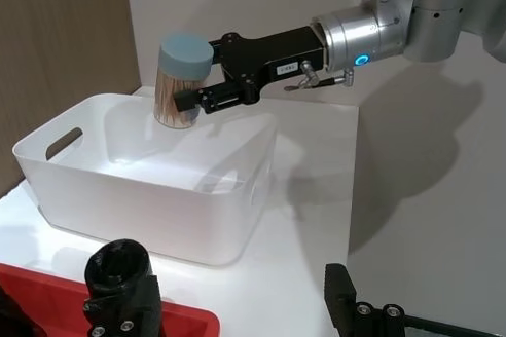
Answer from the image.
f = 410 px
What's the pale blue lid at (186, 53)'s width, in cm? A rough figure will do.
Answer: Close to 5 cm.
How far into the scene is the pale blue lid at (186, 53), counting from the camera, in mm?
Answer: The camera is 369 mm from the pale blue lid at (186, 53).
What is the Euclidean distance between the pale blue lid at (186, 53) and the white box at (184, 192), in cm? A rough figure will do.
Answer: Just about 14 cm.
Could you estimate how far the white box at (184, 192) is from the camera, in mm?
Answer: Looks like 410 mm.
